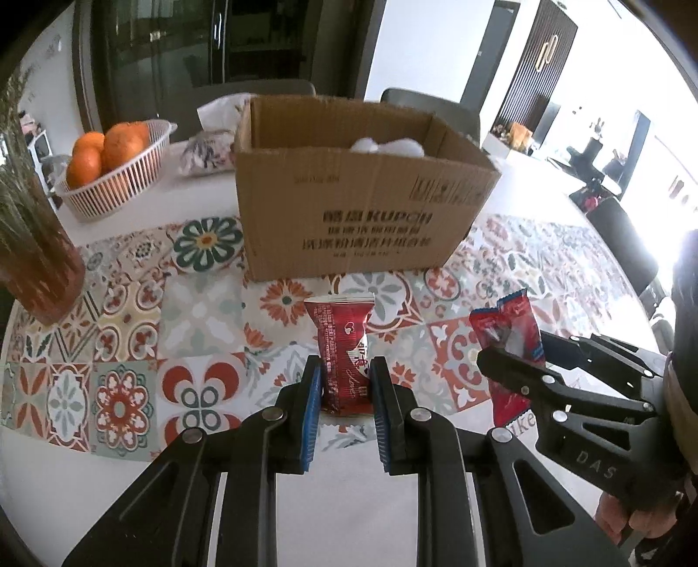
what is distance of the patterned cloth located at <131, 350> to the camera
(in millimeters) Number only.
205
Check which of the dark red snack packet located at <343, 350> and the surface at <162, 440> is farther from the camera.
surface at <162, 440>
Tell me the distance from the viewpoint to the surface at <408, 256>. (in millimeters) Number only.
288
How far from the camera would you say the cardboard box located at <362, 195> is in millimeters? Number only.
202
Where along the depth axis is the surface at <159, 387>, counting from the camera in millimeters? Number only.
195
dist the dark red snack packet located at <343, 350> to the patterned cloth located at <131, 350> in millimeters? Number only.
237
When you look at this picture and think about how far things are from the camera, which would you say is nearer, the surface at <265, 278> or the surface at <225, 207>?
surface at <265, 278>
